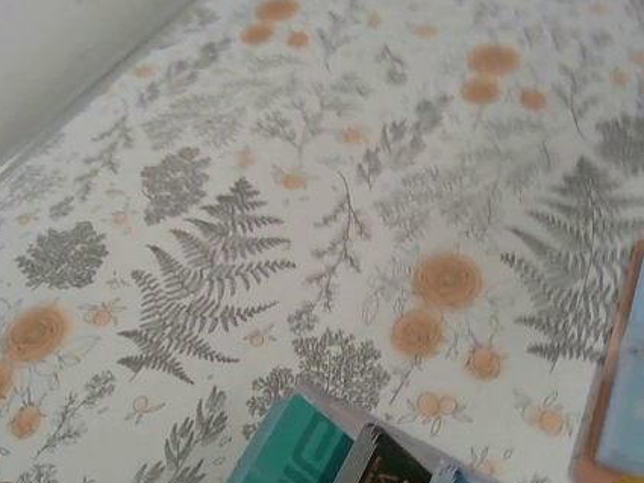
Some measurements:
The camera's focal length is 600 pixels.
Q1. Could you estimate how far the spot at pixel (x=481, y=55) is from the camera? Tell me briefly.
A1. The spot at pixel (x=481, y=55) sits 19.3 inches from the camera.

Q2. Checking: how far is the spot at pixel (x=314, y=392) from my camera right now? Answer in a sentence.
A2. The camera is separated from the spot at pixel (x=314, y=392) by 9.8 inches.

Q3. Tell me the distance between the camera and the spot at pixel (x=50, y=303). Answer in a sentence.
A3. The camera sees the spot at pixel (x=50, y=303) at a depth of 14.6 inches.

